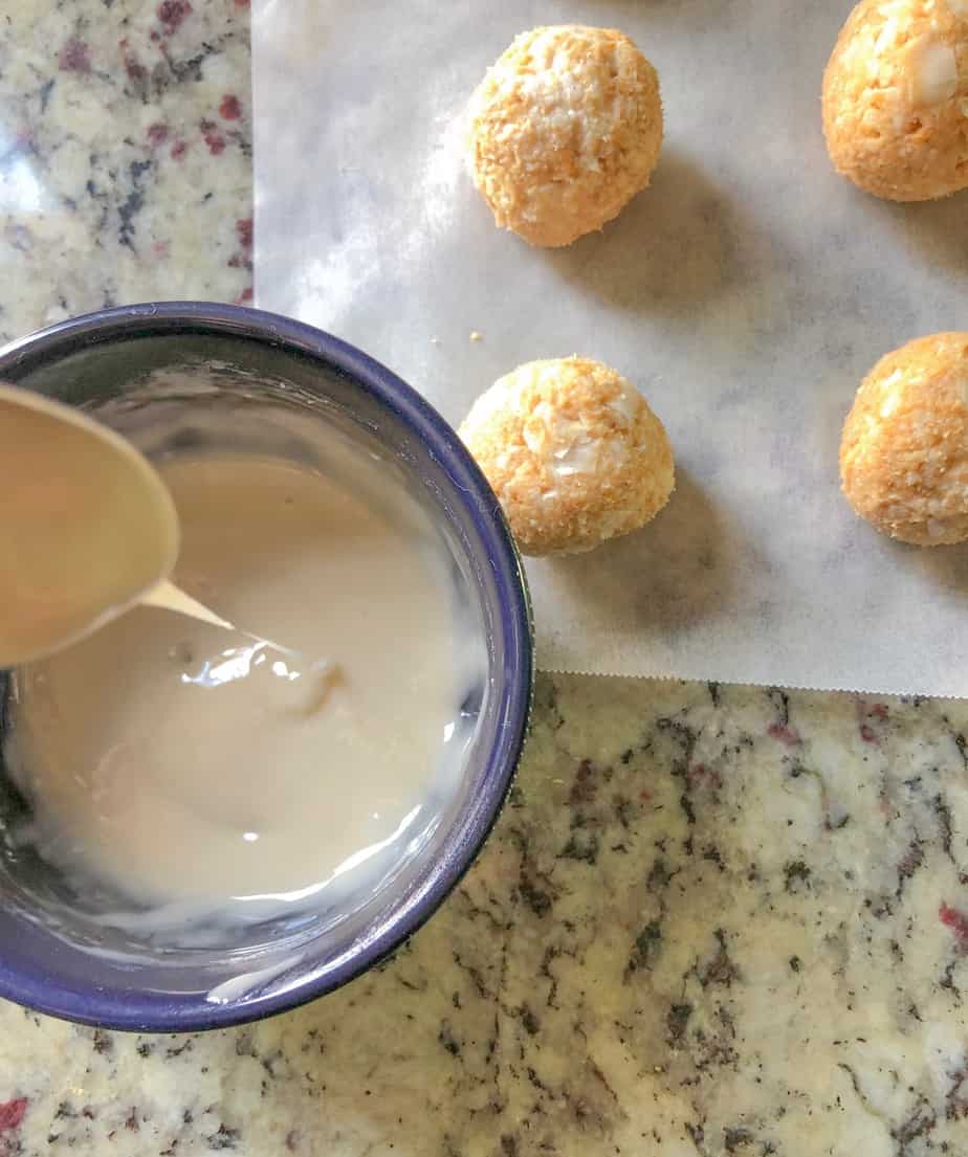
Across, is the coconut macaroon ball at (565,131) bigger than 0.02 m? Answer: yes
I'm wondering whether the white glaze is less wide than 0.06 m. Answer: no
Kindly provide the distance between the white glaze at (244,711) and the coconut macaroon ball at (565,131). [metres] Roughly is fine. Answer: about 0.12 m
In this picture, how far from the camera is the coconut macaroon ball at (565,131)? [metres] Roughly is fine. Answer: about 0.30 m
